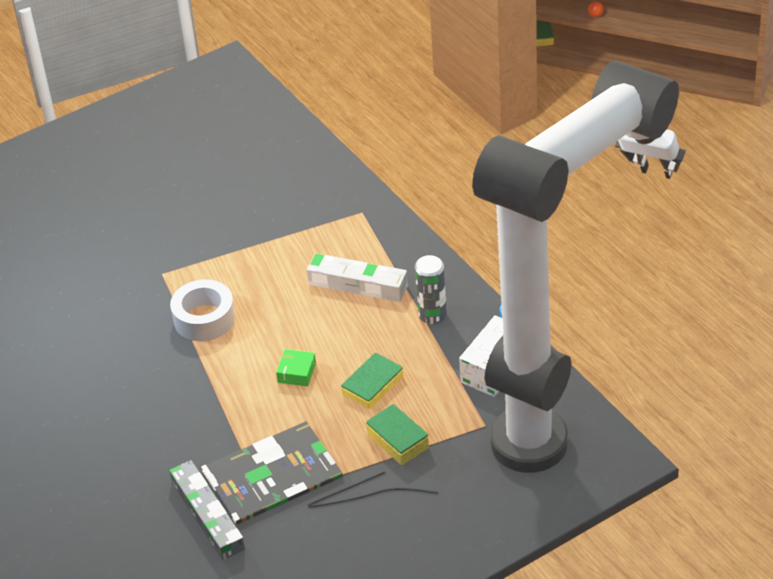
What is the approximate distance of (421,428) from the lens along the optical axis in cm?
347.4

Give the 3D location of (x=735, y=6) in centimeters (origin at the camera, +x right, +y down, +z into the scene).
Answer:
(93.6, -76.0, 532.3)

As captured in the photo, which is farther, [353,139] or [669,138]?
[353,139]

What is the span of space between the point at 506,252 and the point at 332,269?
72.2 cm

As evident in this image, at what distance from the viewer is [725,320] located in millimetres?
4945

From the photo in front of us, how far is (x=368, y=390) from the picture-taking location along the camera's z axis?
3.561m

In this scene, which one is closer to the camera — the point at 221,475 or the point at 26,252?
the point at 221,475

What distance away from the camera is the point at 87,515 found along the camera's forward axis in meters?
3.431

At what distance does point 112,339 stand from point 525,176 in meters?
1.080

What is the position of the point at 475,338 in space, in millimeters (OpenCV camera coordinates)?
(162, 89, 3584)

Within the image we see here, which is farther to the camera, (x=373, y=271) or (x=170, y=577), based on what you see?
(x=373, y=271)

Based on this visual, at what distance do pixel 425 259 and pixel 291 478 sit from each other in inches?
19.25

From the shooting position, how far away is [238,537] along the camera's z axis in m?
3.331

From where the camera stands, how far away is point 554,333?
4950mm

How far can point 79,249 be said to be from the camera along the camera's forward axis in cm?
391.4

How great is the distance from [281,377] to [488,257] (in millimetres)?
1635

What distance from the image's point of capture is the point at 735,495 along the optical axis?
4548 mm
